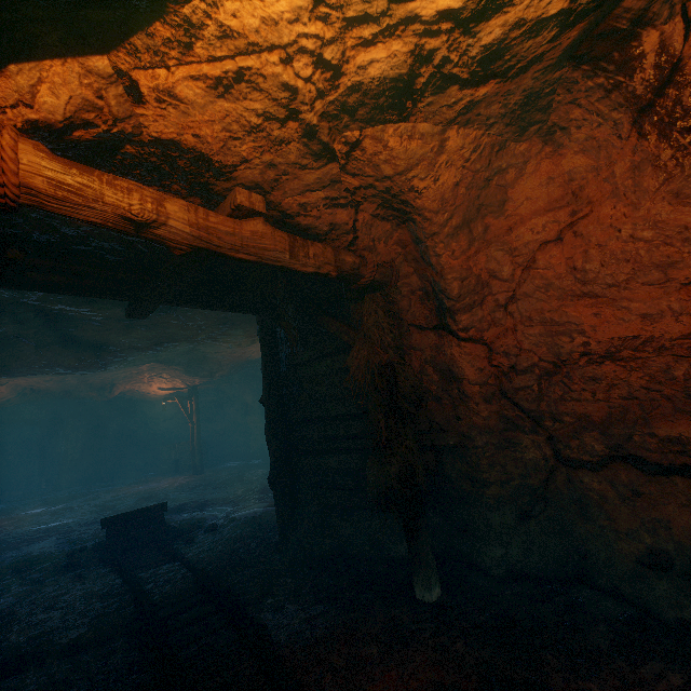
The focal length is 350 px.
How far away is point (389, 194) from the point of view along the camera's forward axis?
365 centimetres

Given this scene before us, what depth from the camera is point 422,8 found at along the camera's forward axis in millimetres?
2088

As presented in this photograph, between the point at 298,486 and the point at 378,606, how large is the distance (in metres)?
2.49

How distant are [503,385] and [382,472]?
1.75 m

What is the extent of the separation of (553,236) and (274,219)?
9.84 feet

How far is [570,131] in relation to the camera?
321 centimetres

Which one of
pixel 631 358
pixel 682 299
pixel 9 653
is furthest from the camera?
pixel 9 653

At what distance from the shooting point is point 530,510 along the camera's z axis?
13.3 feet

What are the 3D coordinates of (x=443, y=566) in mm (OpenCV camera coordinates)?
(1290, 2916, 4562)

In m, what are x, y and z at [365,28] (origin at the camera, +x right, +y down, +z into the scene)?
(0.13, -2.03, 2.21)

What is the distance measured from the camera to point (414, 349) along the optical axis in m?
4.59

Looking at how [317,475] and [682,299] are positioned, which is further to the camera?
[317,475]

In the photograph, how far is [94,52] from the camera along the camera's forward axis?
2.05 m

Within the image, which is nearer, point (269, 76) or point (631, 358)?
point (269, 76)

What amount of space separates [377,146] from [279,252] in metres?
1.30

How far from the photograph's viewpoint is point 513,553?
4098mm

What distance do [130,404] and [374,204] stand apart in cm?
2462

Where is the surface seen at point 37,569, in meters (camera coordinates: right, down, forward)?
(-5.92, 4.30, 6.63)

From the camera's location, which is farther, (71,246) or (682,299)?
(71,246)

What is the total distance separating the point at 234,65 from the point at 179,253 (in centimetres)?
135

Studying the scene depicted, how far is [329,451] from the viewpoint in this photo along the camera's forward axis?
19.1ft

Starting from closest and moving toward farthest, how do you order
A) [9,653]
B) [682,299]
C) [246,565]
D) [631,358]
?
1. [682,299]
2. [631,358]
3. [9,653]
4. [246,565]

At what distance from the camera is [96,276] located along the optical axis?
4.41 metres
